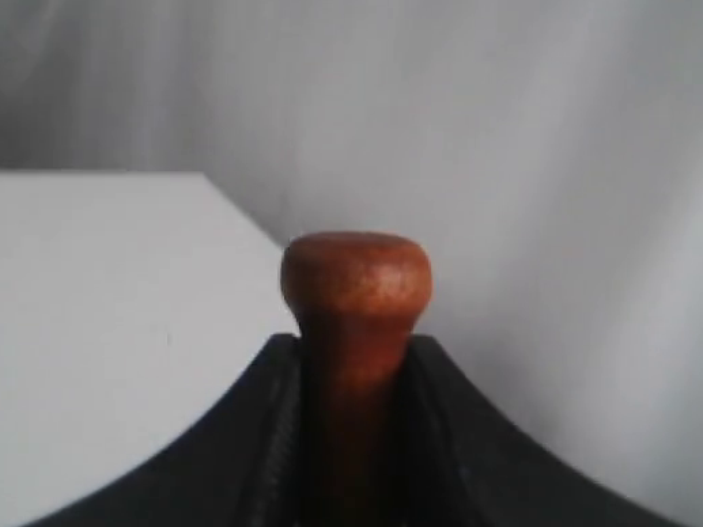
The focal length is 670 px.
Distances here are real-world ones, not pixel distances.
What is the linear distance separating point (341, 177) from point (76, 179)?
35.5cm

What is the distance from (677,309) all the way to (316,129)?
1.540 ft

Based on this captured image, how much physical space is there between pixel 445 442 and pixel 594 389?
58.7cm

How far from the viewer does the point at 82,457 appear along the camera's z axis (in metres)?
0.478

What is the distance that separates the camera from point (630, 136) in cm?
56.8

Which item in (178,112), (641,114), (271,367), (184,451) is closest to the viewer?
(184,451)

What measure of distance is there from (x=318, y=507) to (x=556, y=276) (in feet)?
1.968

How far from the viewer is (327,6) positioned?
2.628ft

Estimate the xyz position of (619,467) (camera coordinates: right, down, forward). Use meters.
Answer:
(0.239, 0.182, 0.615)

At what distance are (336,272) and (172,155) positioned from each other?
1.051m

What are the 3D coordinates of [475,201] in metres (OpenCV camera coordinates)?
(0.127, -0.064, 0.687)

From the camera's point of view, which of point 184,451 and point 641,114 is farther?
point 641,114

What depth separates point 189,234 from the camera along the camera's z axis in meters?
0.841

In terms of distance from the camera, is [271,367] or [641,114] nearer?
[271,367]

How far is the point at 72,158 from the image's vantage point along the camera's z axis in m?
1.391

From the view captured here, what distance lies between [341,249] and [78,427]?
0.461m

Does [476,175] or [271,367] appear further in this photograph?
[476,175]

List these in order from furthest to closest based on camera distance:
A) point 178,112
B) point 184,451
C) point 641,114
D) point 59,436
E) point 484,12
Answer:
1. point 178,112
2. point 484,12
3. point 641,114
4. point 59,436
5. point 184,451

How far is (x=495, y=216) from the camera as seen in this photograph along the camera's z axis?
0.672 m

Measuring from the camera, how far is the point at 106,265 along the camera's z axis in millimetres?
715

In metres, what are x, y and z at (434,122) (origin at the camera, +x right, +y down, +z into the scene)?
(0.089, -0.151, 0.711)

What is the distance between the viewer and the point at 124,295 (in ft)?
2.210

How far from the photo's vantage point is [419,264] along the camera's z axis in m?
0.109
